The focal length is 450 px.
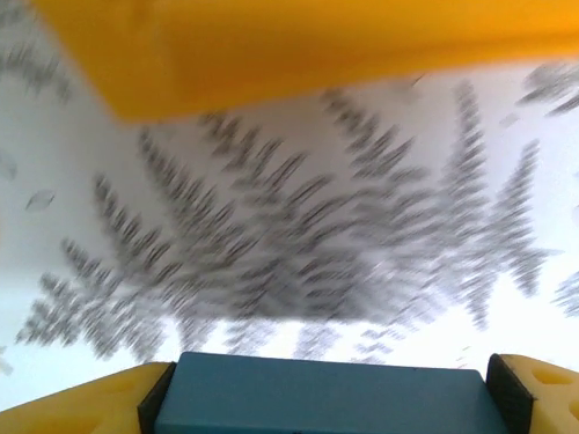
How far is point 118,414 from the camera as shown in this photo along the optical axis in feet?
0.23

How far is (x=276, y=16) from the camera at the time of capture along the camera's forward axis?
0.08m

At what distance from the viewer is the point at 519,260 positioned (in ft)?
0.45

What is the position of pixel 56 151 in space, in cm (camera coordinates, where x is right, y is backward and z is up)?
(-6.2, -12.5, 1.8)

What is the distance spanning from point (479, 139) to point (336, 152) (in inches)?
1.67

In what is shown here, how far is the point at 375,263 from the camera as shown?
13.5 centimetres

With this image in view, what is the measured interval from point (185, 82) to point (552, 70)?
104 mm

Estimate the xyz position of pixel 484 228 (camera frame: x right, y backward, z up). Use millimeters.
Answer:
(60, -134, -4)

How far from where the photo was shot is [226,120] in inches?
4.89

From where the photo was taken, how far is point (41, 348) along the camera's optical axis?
137 mm

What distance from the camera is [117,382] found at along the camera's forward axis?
83 millimetres

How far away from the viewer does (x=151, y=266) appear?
13.3 centimetres

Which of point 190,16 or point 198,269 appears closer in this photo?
point 190,16

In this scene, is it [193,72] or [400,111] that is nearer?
[193,72]

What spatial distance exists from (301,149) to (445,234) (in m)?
0.05

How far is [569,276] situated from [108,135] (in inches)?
5.72
